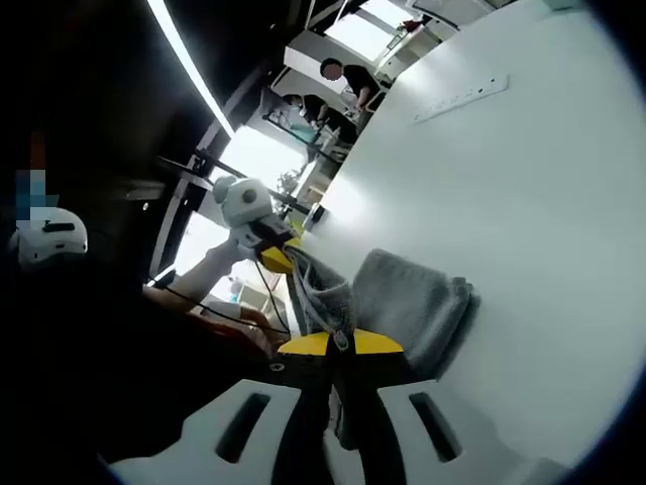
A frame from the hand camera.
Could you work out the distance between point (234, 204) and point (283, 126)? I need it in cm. 191.3 centimeters
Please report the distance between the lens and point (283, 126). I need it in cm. 186.5 centimeters
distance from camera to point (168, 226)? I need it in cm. 336.5 centimeters
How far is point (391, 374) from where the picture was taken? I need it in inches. 2.6 inches
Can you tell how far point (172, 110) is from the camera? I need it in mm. 2083 millimeters
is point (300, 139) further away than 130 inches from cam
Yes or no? no
